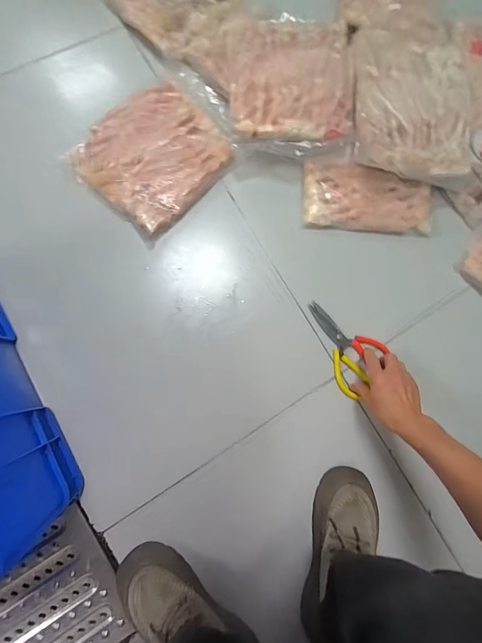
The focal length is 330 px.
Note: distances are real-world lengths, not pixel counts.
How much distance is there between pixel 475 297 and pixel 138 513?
76.2 centimetres

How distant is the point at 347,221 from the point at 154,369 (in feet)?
1.520

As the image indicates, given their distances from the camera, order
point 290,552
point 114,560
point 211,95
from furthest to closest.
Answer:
point 211,95 > point 290,552 > point 114,560

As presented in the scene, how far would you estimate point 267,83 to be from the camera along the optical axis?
60.2cm

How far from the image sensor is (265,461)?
0.604 meters

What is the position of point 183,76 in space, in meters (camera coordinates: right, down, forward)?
(-0.113, -0.483, 0.642)

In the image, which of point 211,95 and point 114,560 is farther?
point 211,95

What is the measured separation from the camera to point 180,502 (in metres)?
0.569

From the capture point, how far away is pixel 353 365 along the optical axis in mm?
598

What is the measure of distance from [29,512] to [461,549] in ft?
2.326

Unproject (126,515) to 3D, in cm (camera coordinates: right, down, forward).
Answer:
(-19.1, 32.5, 54.5)

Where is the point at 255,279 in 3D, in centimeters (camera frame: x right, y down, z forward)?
(2.7, -8.0, 61.8)

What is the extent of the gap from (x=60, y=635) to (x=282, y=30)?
3.673 ft

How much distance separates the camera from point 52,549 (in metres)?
0.520

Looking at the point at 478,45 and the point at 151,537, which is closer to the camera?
the point at 151,537

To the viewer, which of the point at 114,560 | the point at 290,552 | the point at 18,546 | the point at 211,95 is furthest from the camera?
the point at 211,95

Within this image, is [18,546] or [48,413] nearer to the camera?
[18,546]

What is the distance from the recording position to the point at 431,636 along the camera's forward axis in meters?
0.231

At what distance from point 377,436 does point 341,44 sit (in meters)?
0.736

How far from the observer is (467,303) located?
2.221 ft

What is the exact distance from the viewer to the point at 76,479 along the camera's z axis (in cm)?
52.4

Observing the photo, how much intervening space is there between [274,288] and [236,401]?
225mm

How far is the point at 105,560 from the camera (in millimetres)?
522
